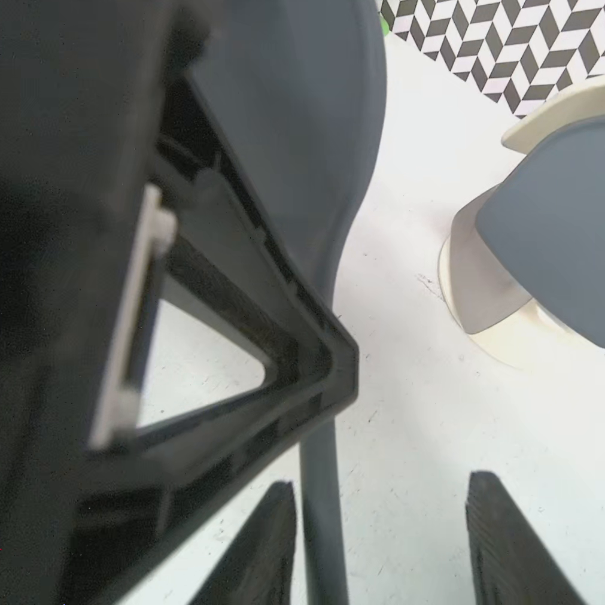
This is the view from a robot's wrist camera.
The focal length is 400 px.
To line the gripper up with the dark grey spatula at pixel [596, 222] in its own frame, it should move 4.4in to the right and 0.8in up.
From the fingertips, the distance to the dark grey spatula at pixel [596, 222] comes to 6.1in.
